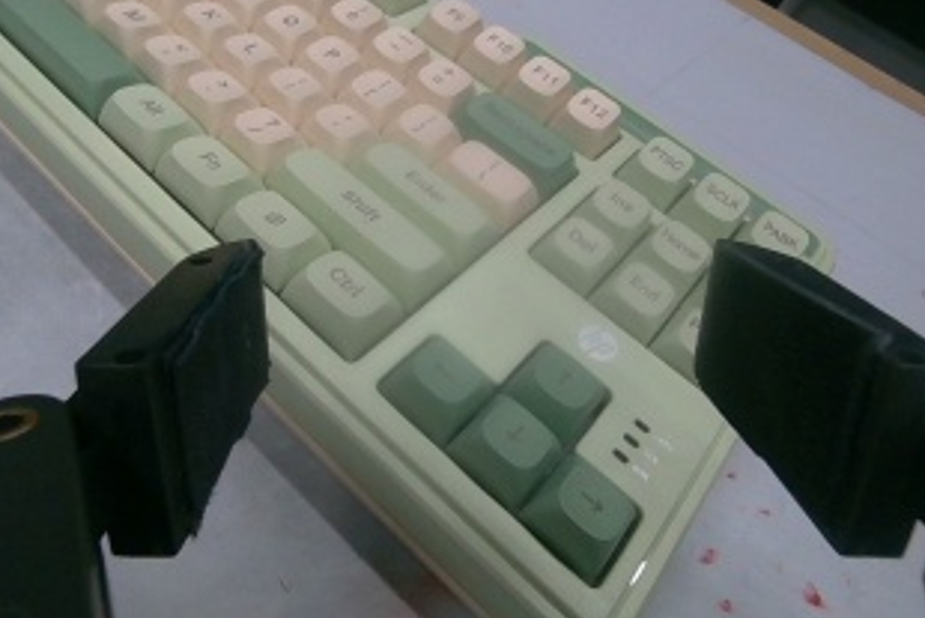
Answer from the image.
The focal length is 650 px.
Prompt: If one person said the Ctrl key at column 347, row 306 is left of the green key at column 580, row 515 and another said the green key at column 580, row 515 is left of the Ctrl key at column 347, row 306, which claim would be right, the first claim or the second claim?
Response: the first claim

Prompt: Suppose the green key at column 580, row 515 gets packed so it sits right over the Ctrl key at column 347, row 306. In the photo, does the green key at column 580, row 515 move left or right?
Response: left

